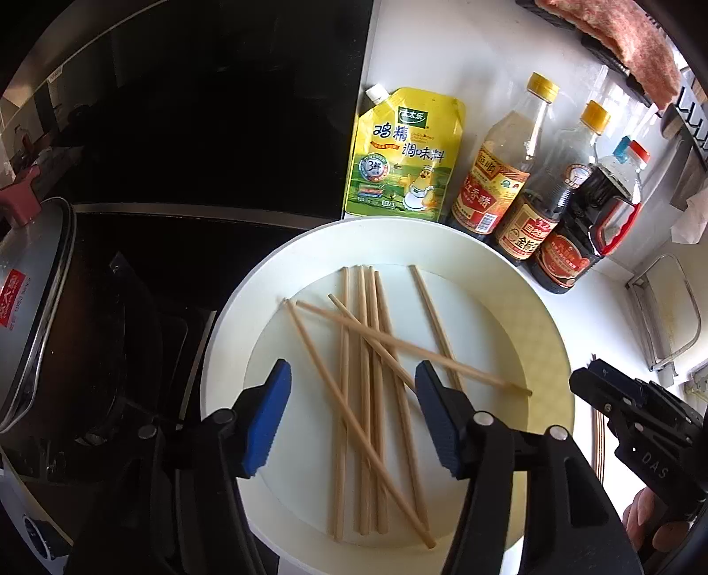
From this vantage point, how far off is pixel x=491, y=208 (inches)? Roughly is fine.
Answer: 11in.
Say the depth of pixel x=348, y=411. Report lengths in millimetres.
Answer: 193mm.
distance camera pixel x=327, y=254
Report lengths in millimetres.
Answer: 236mm.
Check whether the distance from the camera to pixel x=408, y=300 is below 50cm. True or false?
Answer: True.
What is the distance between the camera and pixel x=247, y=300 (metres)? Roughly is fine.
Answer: 0.19m.
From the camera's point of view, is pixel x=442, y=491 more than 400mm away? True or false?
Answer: False.
